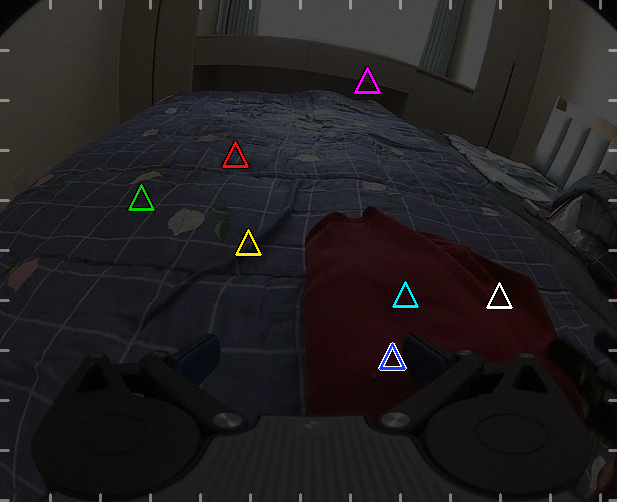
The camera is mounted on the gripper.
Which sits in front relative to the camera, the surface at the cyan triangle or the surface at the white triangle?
surface at the cyan triangle
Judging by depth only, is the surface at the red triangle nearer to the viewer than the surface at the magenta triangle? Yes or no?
Yes
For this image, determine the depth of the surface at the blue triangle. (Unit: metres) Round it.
0.14
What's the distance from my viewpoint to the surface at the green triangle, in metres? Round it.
0.32
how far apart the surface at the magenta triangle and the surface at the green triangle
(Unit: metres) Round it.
1.65
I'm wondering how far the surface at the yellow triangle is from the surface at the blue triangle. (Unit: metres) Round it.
0.20
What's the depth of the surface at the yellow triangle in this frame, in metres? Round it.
0.29
